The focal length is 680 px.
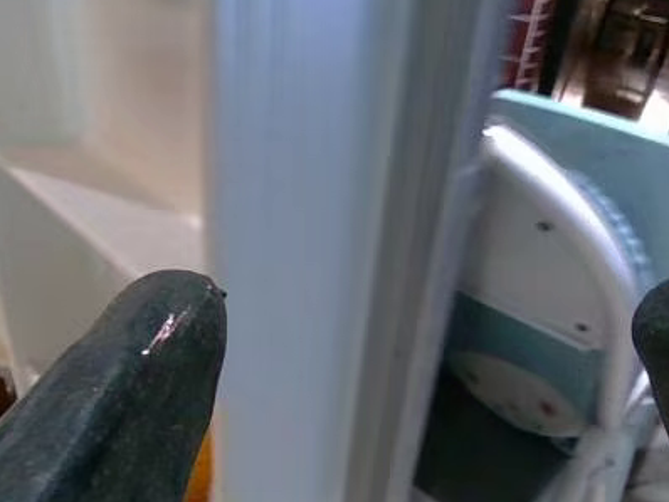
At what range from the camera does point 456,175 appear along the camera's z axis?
306mm

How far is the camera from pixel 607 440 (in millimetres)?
528

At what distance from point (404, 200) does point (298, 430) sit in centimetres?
15.1

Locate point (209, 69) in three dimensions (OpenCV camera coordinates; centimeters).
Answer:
(-4.6, -6.7, 26.0)

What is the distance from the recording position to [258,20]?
0.254 metres

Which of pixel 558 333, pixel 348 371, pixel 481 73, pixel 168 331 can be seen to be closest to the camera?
pixel 168 331

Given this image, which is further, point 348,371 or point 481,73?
point 348,371

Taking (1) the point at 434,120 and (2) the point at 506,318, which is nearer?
(1) the point at 434,120

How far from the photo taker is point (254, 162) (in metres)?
0.283

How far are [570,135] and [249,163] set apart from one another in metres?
0.597

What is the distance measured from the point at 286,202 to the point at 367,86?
0.060m

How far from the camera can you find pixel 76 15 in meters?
0.530

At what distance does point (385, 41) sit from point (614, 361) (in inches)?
12.18

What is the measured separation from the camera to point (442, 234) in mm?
323

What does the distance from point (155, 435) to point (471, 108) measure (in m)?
0.241

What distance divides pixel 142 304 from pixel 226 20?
0.188m

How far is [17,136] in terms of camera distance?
1.826 feet

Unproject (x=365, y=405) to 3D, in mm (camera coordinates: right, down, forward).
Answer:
(17, 86, 377)

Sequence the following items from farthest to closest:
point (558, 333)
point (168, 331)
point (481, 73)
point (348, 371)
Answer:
point (558, 333) > point (348, 371) > point (481, 73) > point (168, 331)

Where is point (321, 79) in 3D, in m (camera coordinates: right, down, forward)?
(-0.005, -0.067, 0.272)

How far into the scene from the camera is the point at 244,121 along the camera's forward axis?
0.272 metres

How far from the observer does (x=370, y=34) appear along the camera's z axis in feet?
0.872
